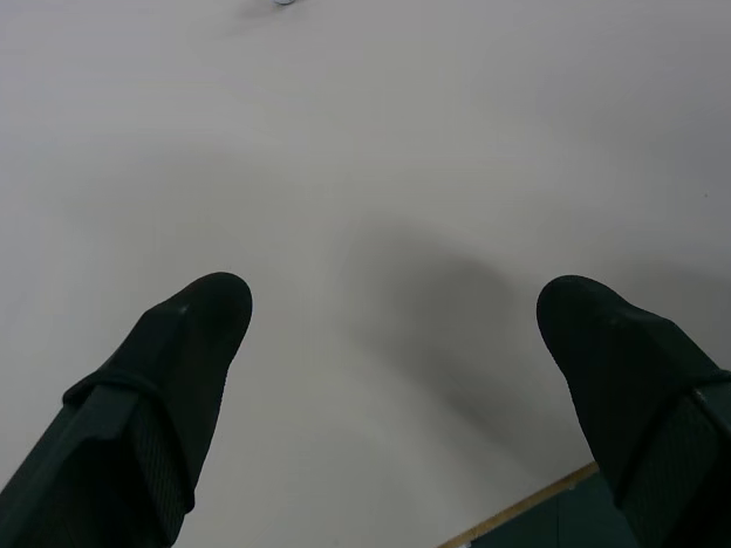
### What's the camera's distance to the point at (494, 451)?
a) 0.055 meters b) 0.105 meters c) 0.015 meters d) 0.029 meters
b

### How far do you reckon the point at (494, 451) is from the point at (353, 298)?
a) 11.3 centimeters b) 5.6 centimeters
b

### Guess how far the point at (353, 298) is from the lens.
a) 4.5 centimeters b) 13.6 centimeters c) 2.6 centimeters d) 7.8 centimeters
b

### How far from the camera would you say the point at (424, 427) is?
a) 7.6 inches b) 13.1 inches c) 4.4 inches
c

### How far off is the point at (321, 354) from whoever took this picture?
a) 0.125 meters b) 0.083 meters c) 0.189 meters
a

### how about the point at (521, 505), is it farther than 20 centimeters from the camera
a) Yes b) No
b

